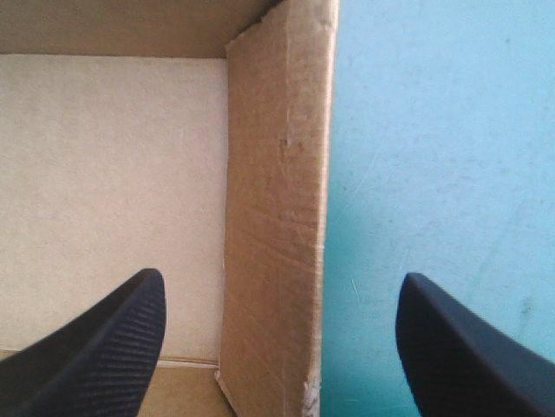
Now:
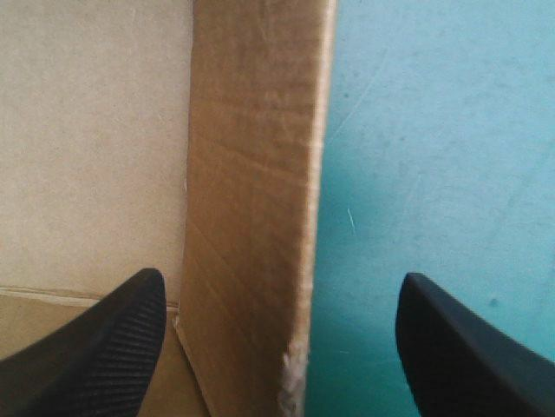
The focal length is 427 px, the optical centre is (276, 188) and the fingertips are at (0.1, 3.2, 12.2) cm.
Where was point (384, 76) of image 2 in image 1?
[373, 173]
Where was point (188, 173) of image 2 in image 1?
[226, 254]
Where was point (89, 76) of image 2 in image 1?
[148, 181]
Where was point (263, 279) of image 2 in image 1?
[289, 334]
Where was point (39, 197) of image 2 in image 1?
[107, 276]
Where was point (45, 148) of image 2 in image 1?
[113, 238]
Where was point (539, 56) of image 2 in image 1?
[494, 154]
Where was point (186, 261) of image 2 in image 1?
[225, 325]
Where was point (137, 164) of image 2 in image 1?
[184, 247]
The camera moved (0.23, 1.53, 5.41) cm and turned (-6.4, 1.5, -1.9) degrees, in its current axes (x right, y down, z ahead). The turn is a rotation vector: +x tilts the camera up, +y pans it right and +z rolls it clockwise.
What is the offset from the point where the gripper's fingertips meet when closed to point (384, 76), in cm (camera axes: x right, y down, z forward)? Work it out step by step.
Same point in image 1: (373, 173)
Lens distortion: small
Without the rotation = (373, 173) rotated by (6.4, -1.5, 1.9) degrees = (363, 128)
Shift in y = 128 - 76 = 52 px
Pixels from centre = 128 - 188 = -60 px
Depth = (focal length · move down - pixels from centre · move ahead) / shift = (427 · 1.53 - (-60) · 5.41) / 52 = (653.31 - (-324.6)) / 52 = 977.91 / 52 = 18.8 cm
Right of the camera = (x - centre x) · depth / focal length = (384 - 276) · 18.8 / 427 = 4.8 cm
Down from the camera = (y - centre y) · depth / focal length = (76 - 188) · 18.8 / 427 = -4.9 cm
From the fingertips = (right, down, depth) - fingertips = (4.8, -4.9, 18.8) - (0.1, 3.2, 12.2) = (4.7, -8.1, 6.6) cm
Between the fingers? no
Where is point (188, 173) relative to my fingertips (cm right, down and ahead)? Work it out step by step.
Same point in image 1: (226, 254)
Lens distortion: small
Without the rotation = (226, 254) rotated by (6.4, -1.5, 1.9) degrees = (214, 204)
Shift in y = 204 - 173 = 31 px
Pixels from centre = 204 - 188 = 16 px
Depth = (focal length · move down - pixels from centre · move ahead) / shift = (427 · 1.53 - 16 · 5.41) / 31 = (653.31 - 86.56) / 31 = 566.75 / 31 = 18.3 cm
Right of the camera = (x - centre x) · depth / focal length = (188 - 276) · 18.3 / 427 = -3.8 cm
Down from the camera = (y - centre y) · depth / focal length = (173 - 188) · 18.3 / 427 = -0.6 cm
From the fingertips = (right, down, depth) - fingertips = (-3.8, -0.6, 18.3) - (0.1, 3.2, 12.2) = (-3.9, -3.8, 6.1) cm
Between the fingers? no
